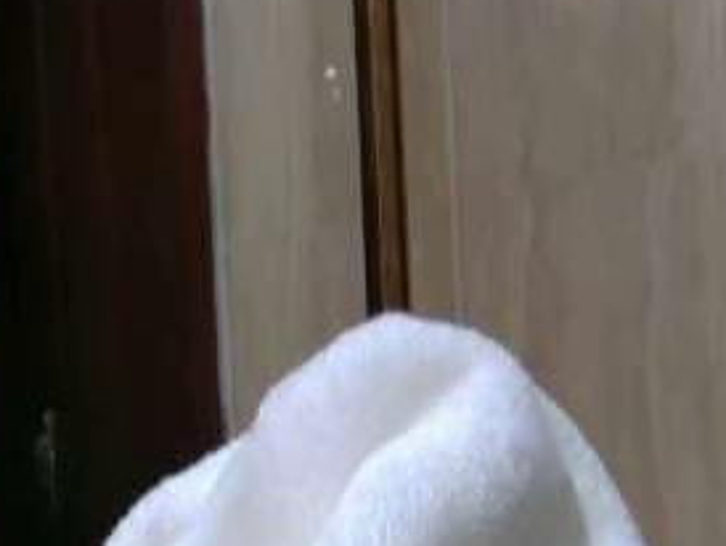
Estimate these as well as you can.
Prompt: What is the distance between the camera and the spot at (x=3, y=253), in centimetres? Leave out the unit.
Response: 157.5

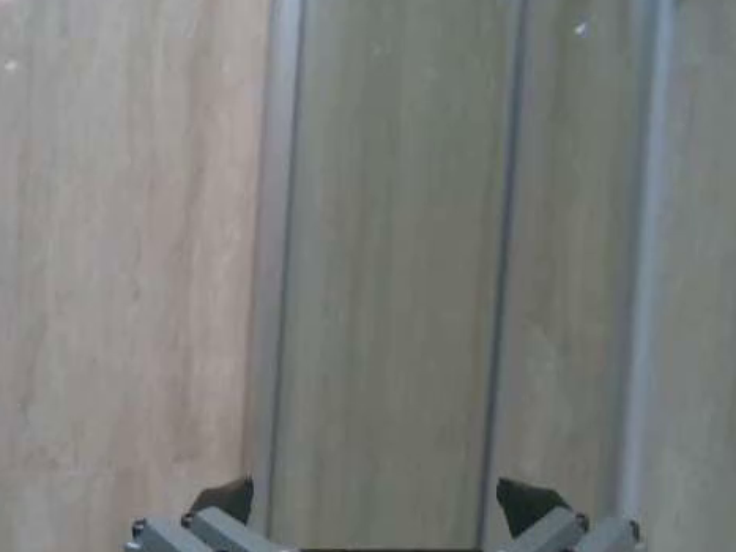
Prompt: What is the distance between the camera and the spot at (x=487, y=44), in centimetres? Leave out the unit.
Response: 42.2

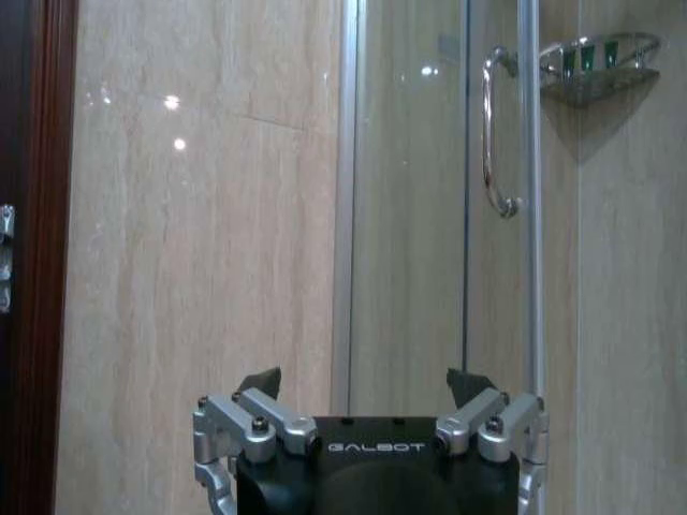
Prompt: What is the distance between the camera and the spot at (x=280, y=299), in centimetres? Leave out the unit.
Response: 75.3

